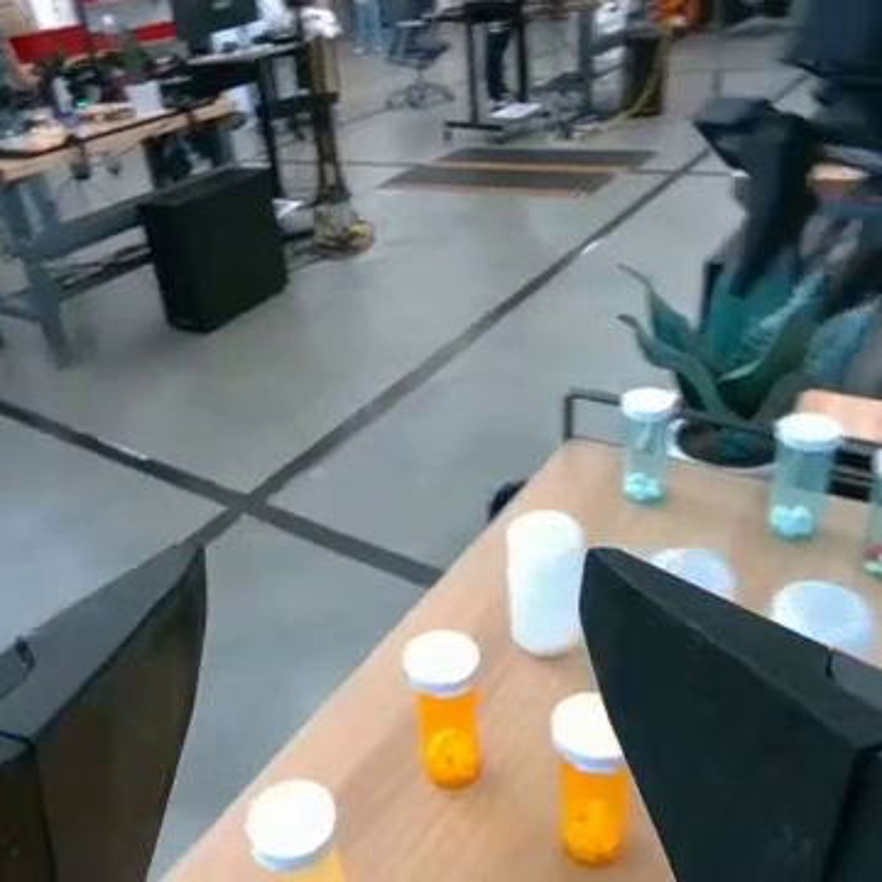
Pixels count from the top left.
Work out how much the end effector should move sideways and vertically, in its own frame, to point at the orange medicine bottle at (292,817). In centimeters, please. It's 2.4 cm left and 13.1 cm down in the gripper's frame.
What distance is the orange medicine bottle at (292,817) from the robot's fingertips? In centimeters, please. Looks like 16.0 cm.
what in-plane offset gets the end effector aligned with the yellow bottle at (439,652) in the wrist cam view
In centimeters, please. Slide 2.6 cm right and 11.4 cm down.
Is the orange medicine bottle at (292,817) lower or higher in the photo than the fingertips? The orange medicine bottle at (292,817) is lower in the photo.
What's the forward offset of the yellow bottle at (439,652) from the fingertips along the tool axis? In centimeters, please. Approximately 15.0 cm.
